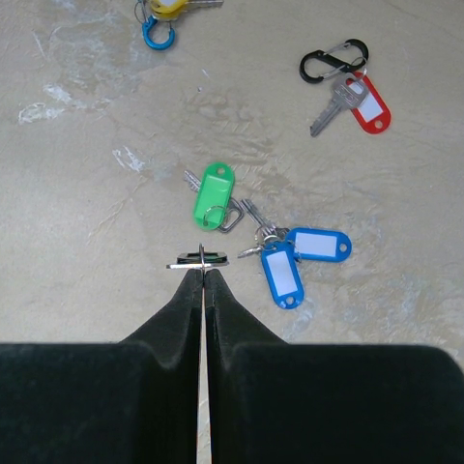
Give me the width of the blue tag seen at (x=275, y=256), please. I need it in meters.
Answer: about 0.02 m
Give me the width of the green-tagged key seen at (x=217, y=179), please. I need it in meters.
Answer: about 0.02 m
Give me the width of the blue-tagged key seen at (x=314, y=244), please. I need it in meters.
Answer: about 0.02 m
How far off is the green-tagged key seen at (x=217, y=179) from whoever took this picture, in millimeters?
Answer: about 270 mm
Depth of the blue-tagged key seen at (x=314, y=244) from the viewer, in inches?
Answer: about 11 in
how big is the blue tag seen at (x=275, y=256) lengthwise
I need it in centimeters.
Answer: about 5 cm
